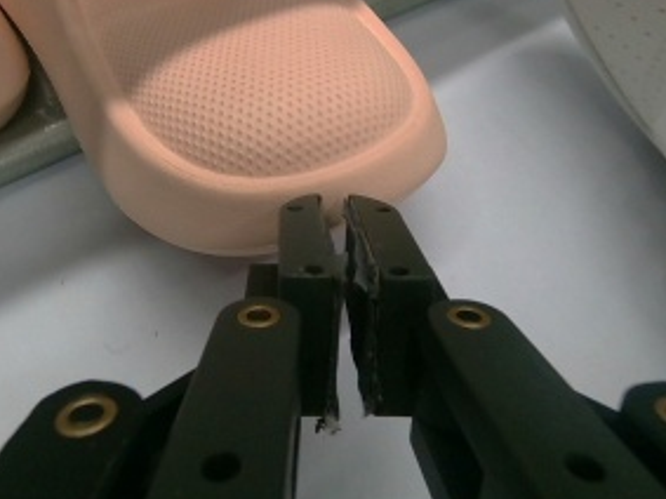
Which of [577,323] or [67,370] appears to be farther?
[577,323]

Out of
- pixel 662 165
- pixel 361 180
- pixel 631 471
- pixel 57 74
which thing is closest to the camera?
pixel 631 471

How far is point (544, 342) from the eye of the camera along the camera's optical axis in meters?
0.143

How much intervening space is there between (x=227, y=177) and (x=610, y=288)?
0.382ft

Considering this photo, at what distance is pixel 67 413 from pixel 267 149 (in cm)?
7.5

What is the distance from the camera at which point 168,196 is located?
4.63 inches

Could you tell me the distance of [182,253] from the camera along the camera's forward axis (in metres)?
0.144

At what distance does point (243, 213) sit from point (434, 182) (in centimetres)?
7.7

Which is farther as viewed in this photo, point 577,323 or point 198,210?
point 577,323

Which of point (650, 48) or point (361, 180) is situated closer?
point (361, 180)

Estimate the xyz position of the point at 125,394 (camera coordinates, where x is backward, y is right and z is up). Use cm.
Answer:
(-6.2, -2.6, -1.8)

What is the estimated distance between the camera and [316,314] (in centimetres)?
8.1

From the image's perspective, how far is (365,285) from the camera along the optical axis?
0.087m

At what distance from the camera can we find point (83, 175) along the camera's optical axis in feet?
0.507

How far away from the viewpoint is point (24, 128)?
0.153 meters

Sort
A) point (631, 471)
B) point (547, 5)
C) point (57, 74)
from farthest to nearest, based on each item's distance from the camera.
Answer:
point (547, 5) > point (57, 74) > point (631, 471)

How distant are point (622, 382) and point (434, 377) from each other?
0.093 meters

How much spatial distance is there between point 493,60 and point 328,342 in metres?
0.169

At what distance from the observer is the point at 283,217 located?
9.7 centimetres

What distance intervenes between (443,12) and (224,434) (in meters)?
0.216

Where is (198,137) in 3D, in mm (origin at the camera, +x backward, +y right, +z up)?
(-118, -32, 26)

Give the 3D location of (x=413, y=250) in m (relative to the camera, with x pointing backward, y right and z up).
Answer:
(-0.087, 0.013, 0.000)

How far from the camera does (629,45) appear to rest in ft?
0.507
